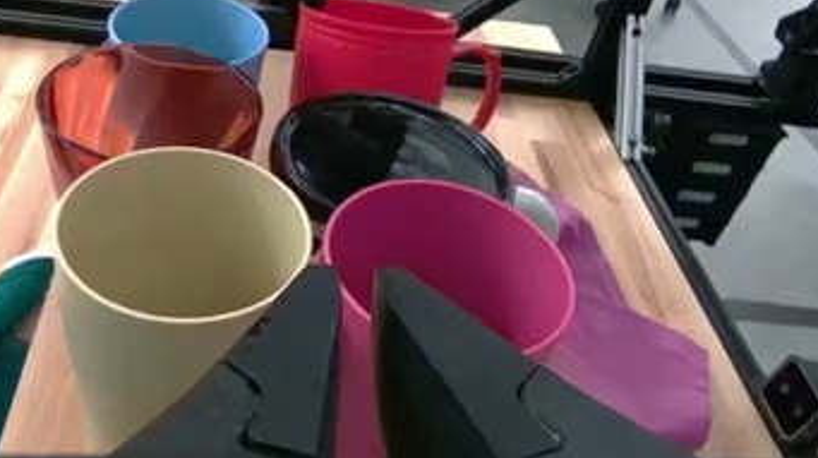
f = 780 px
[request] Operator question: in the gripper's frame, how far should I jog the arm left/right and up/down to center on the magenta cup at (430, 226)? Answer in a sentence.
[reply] The in-plane displacement from the gripper axis to the magenta cup at (430, 226) amounts to 3.4 centimeters to the right and 5.1 centimeters down.
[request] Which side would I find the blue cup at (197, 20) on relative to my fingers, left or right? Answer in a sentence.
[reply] To grasp the blue cup at (197, 20), the jaws have to slide left.
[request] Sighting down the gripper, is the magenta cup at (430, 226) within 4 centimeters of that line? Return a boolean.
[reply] False
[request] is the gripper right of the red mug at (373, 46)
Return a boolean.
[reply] False
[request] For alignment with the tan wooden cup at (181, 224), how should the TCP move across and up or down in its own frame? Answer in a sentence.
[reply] To line the gripper up with the tan wooden cup at (181, 224) in its own frame, it should move 5.0 centimeters to the left and 5.3 centimeters down.
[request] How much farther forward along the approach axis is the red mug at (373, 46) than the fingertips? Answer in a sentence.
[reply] In the pointing direction, the distance still to close between the jaws and the red mug at (373, 46) is 30.3 centimeters.
